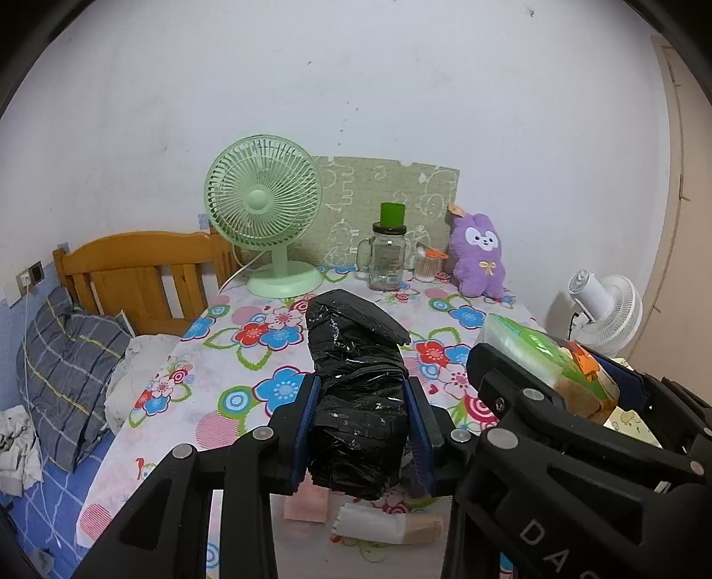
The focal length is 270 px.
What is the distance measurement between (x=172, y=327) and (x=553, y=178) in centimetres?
128.0

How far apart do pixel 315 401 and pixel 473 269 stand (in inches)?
22.47

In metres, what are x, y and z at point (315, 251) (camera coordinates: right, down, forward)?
(-0.113, -0.156, 0.699)

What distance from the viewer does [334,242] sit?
27.11 inches

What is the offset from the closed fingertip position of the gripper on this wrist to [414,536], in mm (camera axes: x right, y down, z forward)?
(47, 156, 41)

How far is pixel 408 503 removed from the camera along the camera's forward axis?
0.213 meters

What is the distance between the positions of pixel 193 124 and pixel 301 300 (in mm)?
566

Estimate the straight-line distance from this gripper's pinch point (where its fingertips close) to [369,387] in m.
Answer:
0.022

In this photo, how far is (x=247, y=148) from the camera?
370 mm

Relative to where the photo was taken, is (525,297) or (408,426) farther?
(525,297)

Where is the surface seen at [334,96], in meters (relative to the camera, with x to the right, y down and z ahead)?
(-0.057, -0.506, 0.498)

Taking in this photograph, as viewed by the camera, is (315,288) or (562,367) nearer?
(562,367)

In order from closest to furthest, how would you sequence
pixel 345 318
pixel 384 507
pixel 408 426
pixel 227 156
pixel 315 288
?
pixel 408 426
pixel 345 318
pixel 384 507
pixel 227 156
pixel 315 288

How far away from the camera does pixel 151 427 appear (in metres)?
0.248

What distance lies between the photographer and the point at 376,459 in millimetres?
82

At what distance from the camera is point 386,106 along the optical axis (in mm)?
514

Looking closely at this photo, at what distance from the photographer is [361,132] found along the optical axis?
549 mm

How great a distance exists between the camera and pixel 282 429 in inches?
3.09

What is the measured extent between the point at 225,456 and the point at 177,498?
24 mm

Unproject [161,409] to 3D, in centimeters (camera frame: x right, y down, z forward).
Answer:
(-26.1, 13.0, 27.7)

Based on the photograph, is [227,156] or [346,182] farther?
[346,182]

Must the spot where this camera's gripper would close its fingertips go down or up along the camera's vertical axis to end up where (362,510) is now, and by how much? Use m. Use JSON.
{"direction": "down", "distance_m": 0.143}

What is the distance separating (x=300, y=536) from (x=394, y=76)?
32.41 inches

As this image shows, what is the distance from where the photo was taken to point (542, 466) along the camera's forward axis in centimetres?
4.0

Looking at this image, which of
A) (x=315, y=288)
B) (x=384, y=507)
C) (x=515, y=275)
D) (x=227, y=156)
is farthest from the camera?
(x=515, y=275)

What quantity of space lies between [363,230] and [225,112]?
489mm

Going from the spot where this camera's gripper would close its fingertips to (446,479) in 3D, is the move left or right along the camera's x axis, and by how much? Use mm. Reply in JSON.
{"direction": "right", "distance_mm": 23}
